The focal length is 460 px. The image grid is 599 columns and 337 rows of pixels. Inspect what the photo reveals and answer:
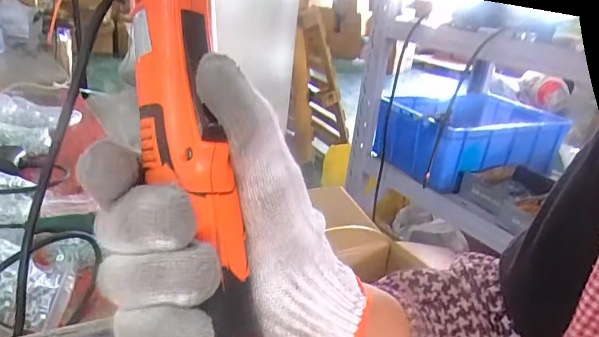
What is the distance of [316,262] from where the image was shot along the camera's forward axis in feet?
0.652

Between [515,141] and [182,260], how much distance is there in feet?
4.710

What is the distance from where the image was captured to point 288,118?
257.3 centimetres

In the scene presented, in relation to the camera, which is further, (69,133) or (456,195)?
(456,195)

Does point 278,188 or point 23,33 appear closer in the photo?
point 278,188

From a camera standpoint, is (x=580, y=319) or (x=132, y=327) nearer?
(x=132, y=327)

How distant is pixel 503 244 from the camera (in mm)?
1229

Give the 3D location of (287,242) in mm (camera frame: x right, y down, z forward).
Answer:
(-5, 31, 191)

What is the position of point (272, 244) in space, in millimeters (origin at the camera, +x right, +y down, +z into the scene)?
(-11, 32, 192)

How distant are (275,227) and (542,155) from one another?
154.3 cm

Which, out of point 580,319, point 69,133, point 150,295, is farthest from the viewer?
point 69,133

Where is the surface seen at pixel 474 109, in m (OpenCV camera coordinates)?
(0.664, -0.223, 1.726)

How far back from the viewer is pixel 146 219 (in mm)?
164

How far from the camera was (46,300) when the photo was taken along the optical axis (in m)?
0.448

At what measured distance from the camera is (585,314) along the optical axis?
0.719 feet

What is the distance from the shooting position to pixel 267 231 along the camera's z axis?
19.2 cm

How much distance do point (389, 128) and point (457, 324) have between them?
119.7 cm

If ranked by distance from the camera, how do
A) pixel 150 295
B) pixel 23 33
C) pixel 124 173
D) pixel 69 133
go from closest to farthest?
1. pixel 150 295
2. pixel 124 173
3. pixel 69 133
4. pixel 23 33

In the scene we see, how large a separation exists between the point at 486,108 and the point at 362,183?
0.581 m

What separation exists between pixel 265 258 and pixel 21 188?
21.64 inches

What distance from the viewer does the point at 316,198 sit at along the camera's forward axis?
93.8cm

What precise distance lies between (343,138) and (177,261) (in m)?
2.763

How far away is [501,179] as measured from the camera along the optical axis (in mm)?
1420
